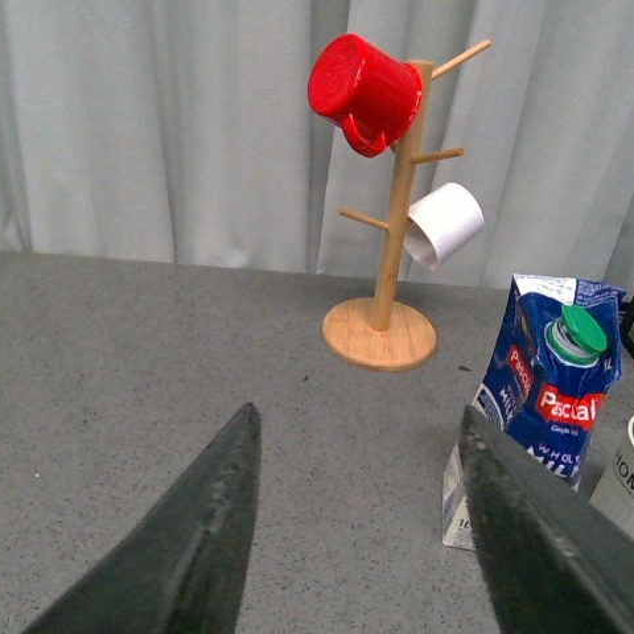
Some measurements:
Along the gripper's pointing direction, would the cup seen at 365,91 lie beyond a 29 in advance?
no
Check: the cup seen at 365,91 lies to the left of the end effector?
no
